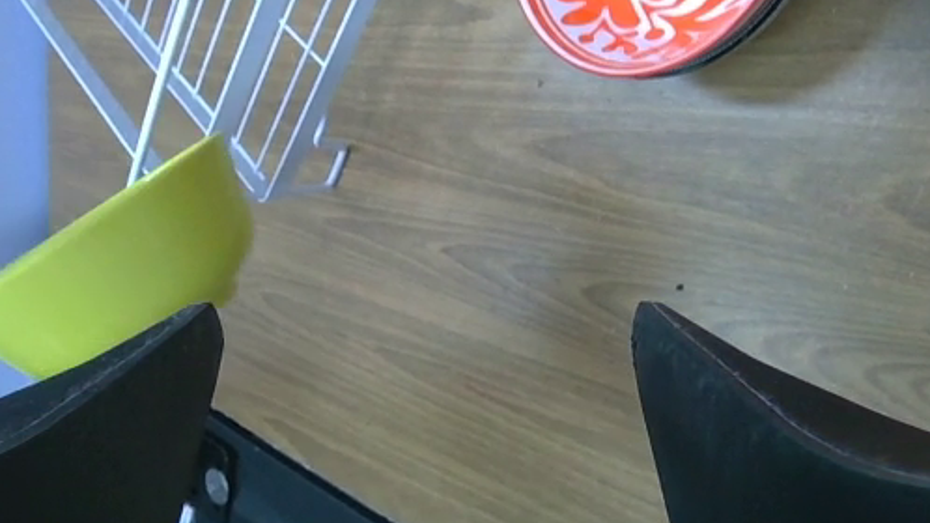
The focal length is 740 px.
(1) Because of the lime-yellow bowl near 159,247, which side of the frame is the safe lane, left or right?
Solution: right
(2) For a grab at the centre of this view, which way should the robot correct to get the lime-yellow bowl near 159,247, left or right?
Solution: left
